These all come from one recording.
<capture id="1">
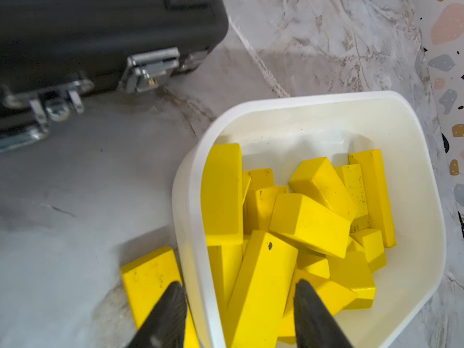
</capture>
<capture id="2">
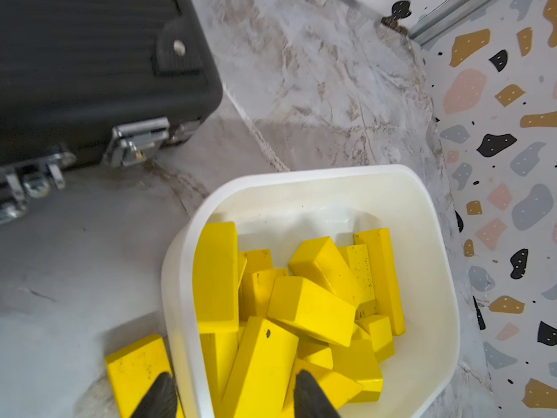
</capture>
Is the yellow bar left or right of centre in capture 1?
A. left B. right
B
